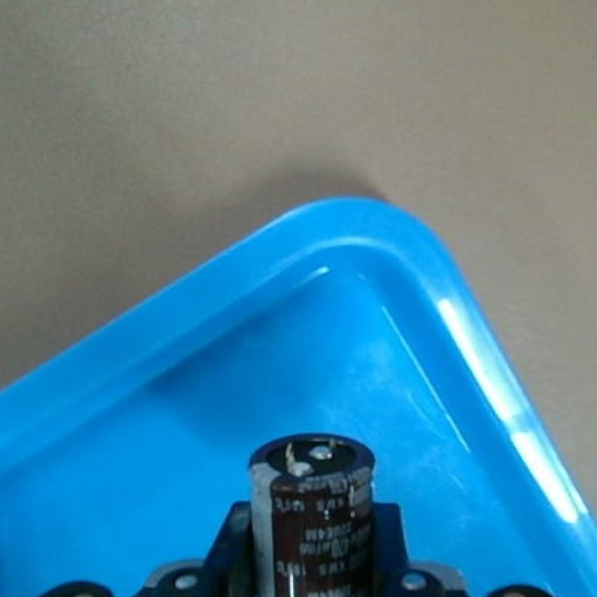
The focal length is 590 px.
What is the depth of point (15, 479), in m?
0.203
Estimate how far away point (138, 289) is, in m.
0.195
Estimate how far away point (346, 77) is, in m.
0.187
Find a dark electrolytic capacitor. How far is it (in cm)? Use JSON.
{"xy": [313, 498], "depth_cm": 12.6}
